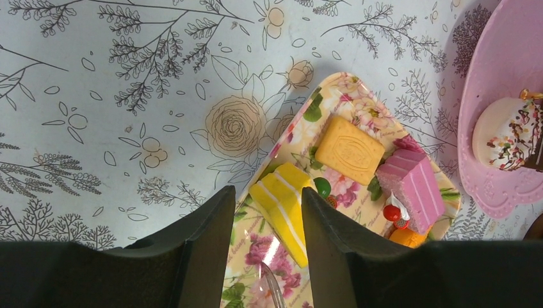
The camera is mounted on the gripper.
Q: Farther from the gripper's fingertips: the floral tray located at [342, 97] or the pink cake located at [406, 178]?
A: pink cake
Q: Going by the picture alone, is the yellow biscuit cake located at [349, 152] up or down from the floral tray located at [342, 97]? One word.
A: down
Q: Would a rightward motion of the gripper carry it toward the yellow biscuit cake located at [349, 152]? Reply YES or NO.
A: YES.
